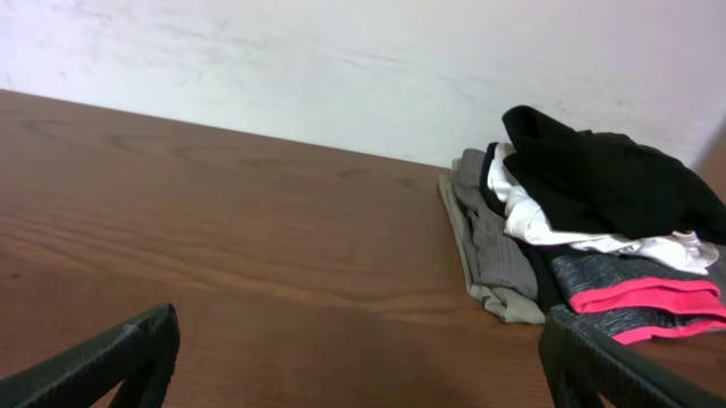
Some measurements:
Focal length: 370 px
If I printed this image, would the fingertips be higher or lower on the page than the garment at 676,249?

The fingertips are lower in the image.

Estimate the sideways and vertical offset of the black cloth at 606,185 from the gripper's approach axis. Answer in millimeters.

It's 233mm right and 58mm down in the gripper's frame.

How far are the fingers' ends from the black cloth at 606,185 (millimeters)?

Looks like 348mm.

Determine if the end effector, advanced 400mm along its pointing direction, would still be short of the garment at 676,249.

nope

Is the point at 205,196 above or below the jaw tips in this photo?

The point at 205,196 appears above the jaw tips in the photo.

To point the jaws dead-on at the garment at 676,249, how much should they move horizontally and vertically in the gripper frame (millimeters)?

The sideways and vertical offset from the gripper's axis to the garment at 676,249 is 301mm right and 114mm down.

